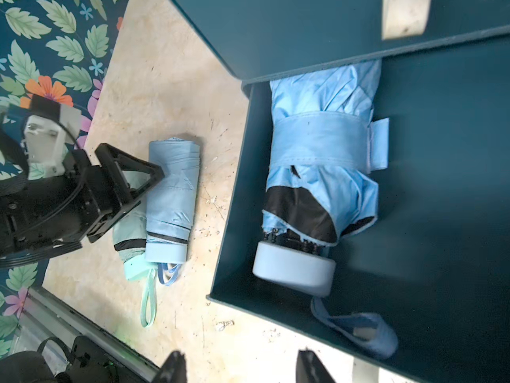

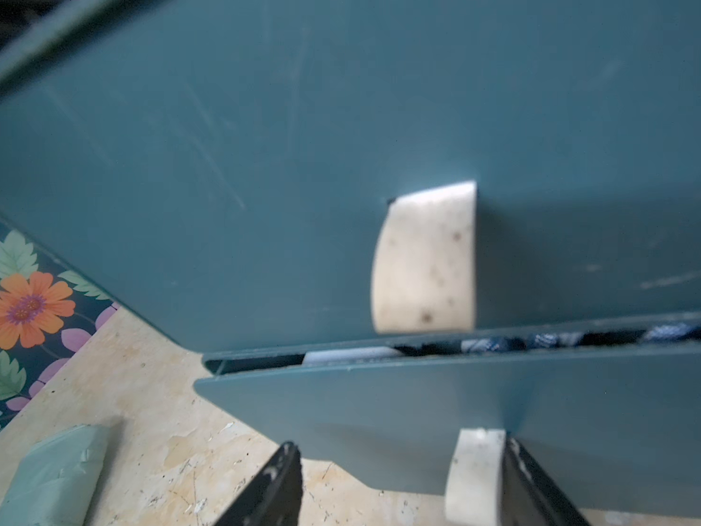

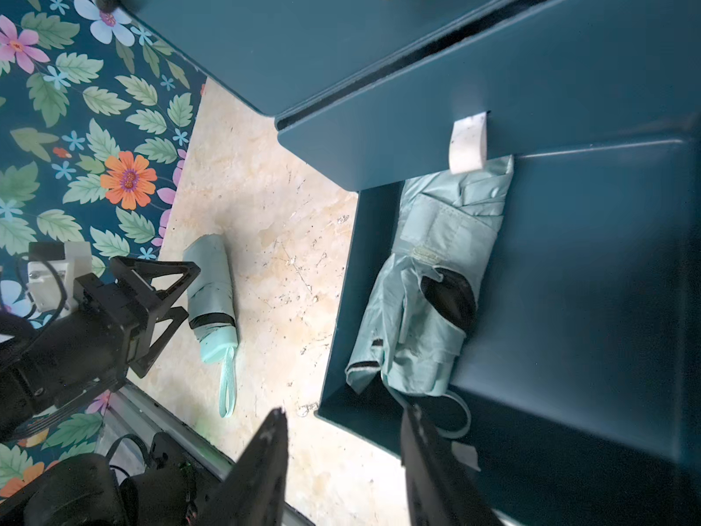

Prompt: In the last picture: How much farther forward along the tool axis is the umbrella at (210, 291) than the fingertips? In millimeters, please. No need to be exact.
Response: 249 millimetres.

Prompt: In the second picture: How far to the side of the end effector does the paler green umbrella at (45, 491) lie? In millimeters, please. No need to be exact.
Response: Left 273 millimetres.

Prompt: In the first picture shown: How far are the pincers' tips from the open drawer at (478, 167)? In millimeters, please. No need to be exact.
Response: 158 millimetres.

